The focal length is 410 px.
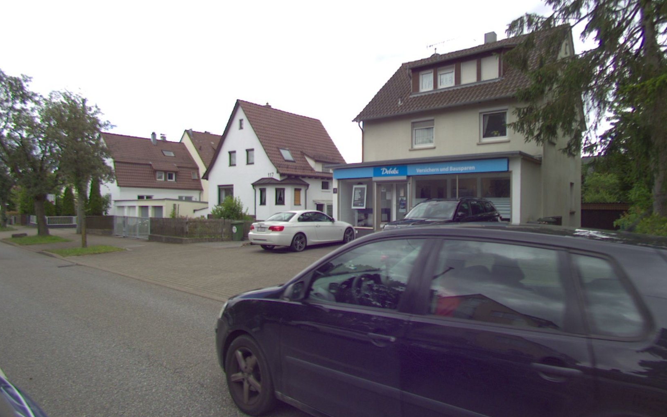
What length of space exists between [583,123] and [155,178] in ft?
150

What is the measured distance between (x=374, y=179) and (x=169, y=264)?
332 inches

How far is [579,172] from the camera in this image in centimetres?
2086

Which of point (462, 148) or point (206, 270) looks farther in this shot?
point (462, 148)

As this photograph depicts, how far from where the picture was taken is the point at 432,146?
18.2m

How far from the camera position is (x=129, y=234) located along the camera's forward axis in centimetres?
2295

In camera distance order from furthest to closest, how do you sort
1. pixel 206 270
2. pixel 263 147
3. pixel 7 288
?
pixel 263 147 > pixel 206 270 > pixel 7 288

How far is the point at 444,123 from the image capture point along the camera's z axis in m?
17.6

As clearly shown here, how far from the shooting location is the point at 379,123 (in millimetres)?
19860

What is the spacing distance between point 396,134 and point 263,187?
42.8 feet

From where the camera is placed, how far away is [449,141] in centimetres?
1746

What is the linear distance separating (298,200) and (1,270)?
1924 centimetres

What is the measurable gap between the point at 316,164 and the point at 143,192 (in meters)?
24.6

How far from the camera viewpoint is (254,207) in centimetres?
3068

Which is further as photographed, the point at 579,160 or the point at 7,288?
the point at 579,160

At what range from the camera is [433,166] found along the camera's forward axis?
15111 mm

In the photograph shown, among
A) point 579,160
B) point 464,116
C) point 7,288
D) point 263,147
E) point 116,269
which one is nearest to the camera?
point 7,288

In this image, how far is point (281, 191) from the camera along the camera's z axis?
29.1 metres

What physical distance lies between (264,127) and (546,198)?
2171 centimetres

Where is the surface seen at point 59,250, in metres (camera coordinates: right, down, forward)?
(-11.59, 1.71, 17.84)

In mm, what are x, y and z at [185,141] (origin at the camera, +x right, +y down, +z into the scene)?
(-19330, -8559, 54402)

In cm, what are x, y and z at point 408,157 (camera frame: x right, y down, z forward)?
(347, -231, 1880)

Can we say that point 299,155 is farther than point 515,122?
Yes
